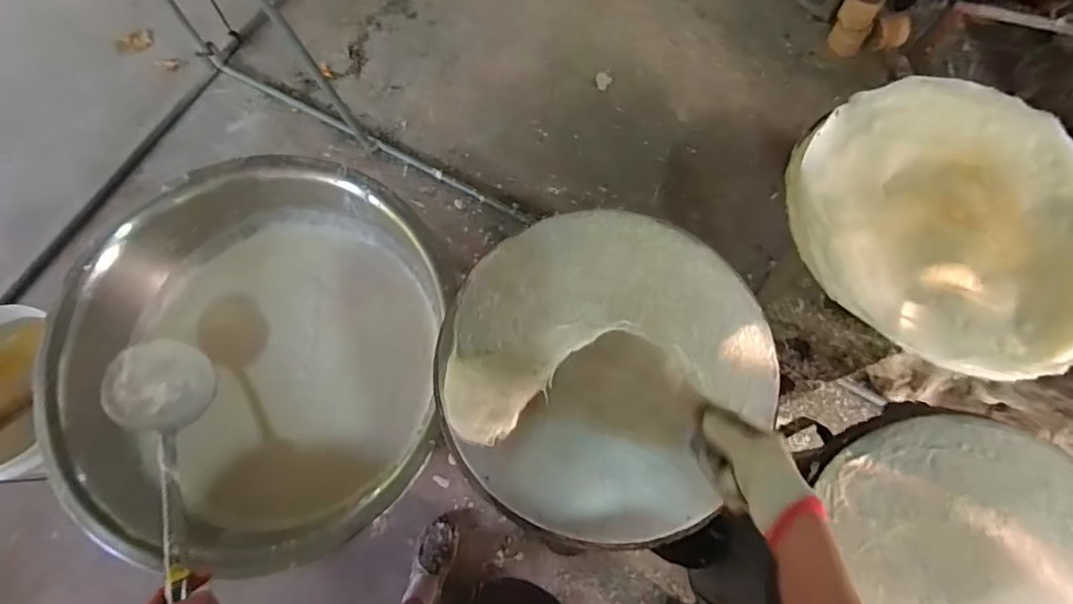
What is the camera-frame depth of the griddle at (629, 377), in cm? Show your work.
Edges: (435, 377), (780, 377)
Actual size across the line of sight ~ 40.9 cm
Size in pixels = 780 - 435 = 345 px
Focal length ~ 550 px
Depth = focal length * actual size / size in pixels = 550 * 40.9 / 345 = 65.2 cm
